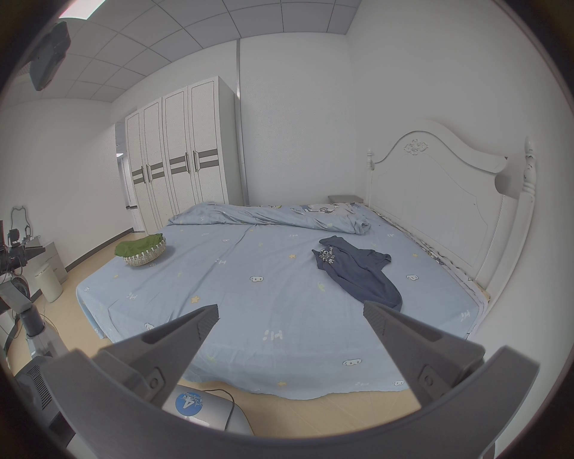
deeper of pixel x=276, y=88 and pixel x=368, y=278: pixel x=276, y=88
camera range to pixel x=345, y=236: 88.0 cm
distance camera to pixel x=381, y=284: 47.7 cm
estimated depth of pixel x=163, y=280: 54.4 cm
distance from camera to pixel x=324, y=331: 35.5 cm
direct distance pixel x=381, y=284–pixel x=163, y=280: 86.9 cm
camera-to-pixel x=331, y=118 distance: 170.6 cm
pixel x=276, y=88 to pixel x=345, y=236 straight line: 206.5 cm
